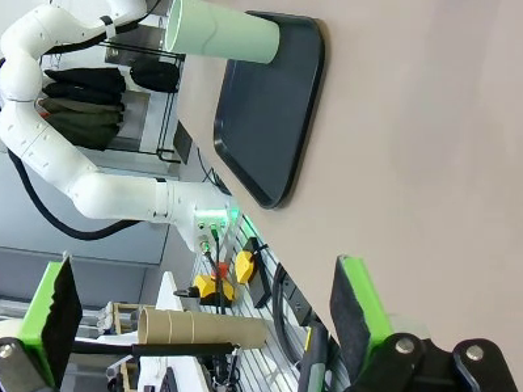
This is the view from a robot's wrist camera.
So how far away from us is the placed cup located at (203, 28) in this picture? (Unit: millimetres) 650 mm
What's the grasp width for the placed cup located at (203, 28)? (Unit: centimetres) 7.1 cm
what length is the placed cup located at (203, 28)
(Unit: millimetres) 168 mm
